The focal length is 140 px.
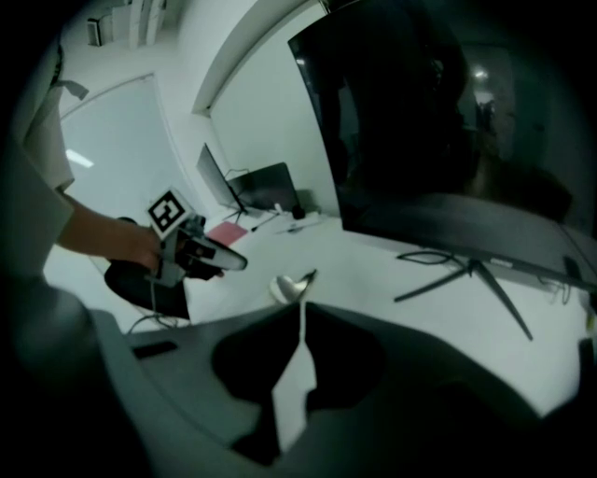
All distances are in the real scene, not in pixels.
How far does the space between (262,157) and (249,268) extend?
764 mm

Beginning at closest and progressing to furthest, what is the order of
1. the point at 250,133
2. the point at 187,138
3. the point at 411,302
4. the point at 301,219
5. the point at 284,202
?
the point at 411,302, the point at 301,219, the point at 284,202, the point at 250,133, the point at 187,138

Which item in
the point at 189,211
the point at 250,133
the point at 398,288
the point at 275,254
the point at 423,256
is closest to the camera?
the point at 189,211

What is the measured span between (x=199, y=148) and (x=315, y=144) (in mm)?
1177

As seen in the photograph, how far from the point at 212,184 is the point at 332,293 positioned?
949 millimetres

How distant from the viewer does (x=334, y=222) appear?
1.732ft

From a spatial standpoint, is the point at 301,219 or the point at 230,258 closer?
the point at 230,258

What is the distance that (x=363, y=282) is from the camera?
0.291 m

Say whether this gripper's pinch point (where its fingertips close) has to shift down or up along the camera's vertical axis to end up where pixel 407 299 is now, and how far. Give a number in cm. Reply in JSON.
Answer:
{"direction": "down", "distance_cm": 7.2}

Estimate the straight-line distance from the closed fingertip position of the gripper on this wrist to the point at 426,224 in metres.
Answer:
0.223

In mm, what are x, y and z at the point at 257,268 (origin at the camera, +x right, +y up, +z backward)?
(-143, -105, -431)

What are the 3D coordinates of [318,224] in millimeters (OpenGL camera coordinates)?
(61, 43, -546)

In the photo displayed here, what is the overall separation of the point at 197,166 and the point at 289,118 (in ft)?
2.453

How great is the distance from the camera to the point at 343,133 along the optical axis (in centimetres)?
17.7

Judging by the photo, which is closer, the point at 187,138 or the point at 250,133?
the point at 250,133

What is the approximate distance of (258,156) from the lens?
0.875 meters

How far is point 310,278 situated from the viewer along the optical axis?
1.112 feet

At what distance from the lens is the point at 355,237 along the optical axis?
42.0cm

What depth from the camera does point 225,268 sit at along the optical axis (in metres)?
0.222

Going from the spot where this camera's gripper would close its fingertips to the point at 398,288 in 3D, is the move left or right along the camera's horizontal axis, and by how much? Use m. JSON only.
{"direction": "right", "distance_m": 0.205}

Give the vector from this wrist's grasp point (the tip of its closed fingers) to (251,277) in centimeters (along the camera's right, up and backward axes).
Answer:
(-15.0, -7.5, -29.8)

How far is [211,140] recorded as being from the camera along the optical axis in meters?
1.056

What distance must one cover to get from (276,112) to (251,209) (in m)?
0.641

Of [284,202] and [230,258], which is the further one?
[284,202]

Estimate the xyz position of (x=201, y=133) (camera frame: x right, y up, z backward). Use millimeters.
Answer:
(-958, 964, -976)

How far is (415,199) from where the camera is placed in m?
0.169

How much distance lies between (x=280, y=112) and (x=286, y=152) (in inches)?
8.49
